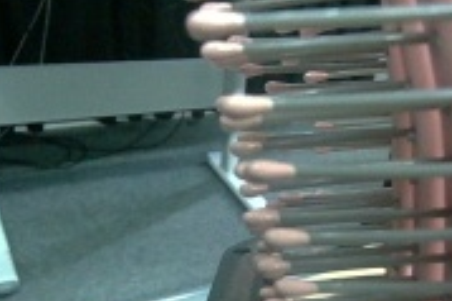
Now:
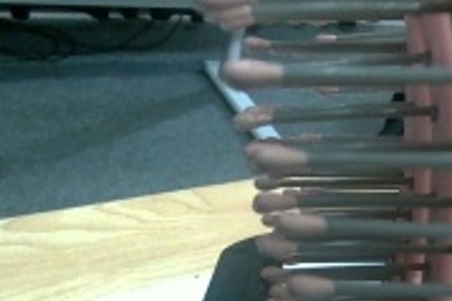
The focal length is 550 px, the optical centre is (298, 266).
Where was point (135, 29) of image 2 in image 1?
[140, 129]
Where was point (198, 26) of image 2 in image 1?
[199, 121]
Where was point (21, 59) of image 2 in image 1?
[37, 168]
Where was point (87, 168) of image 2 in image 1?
[102, 266]
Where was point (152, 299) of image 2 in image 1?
out of view
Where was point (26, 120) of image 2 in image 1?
[44, 226]
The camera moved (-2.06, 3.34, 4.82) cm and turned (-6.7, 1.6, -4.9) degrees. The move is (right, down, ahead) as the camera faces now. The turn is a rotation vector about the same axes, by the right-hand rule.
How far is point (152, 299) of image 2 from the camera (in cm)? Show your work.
Match in image 1: out of view, so can't triangulate
Depth ≈ 28.4 cm
